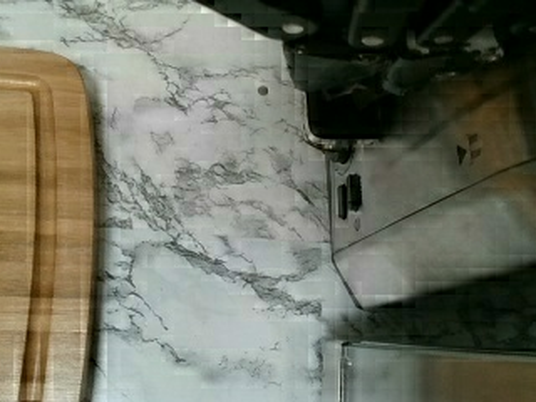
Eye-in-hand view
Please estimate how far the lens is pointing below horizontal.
about 72 deg
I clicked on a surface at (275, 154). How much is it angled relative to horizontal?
about 0 deg
